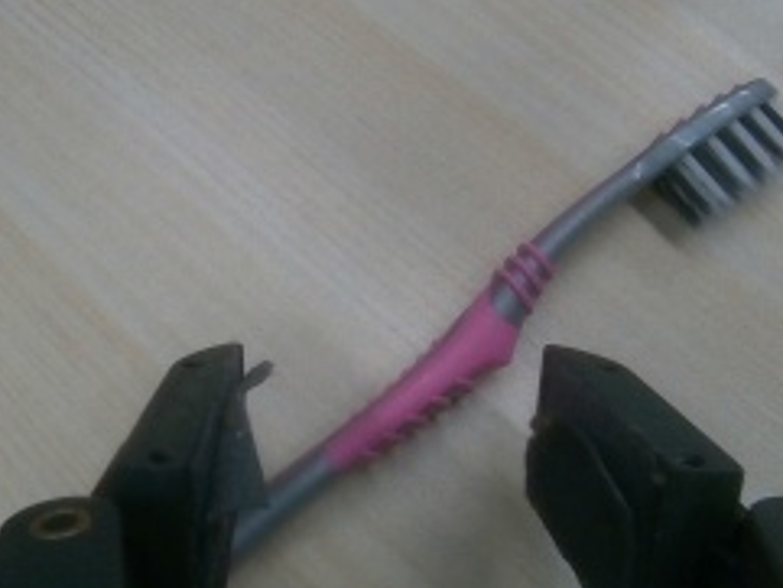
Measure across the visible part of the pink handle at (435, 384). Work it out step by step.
Actual span ≈ 3.8 cm
Edges: (346, 470), (503, 320)
Span in pixels = √((503 - 346)² + (470 - 320)²) = 217 px
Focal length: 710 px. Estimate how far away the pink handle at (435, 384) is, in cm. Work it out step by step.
Depth = focal length × actual span / span in pixels = 710 × 3.8 / 217 = 12.4 cm
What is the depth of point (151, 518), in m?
0.069
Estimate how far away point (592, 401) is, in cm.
8.2
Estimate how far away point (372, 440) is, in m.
0.121
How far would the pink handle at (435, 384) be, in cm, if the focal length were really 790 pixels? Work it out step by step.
Depth = focal length × actual span / span in pixels = 790 × 3.8 / 217 = 13.8 cm
